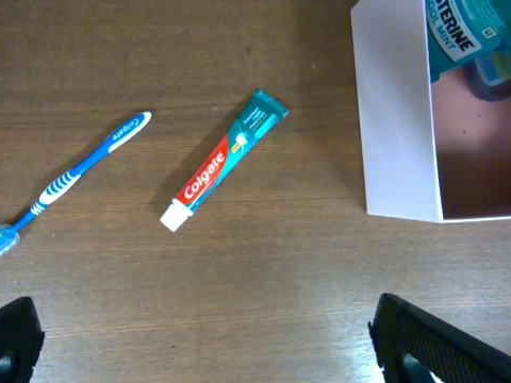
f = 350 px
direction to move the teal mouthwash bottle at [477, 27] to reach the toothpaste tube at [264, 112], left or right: left
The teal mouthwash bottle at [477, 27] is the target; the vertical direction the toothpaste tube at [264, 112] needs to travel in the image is up.
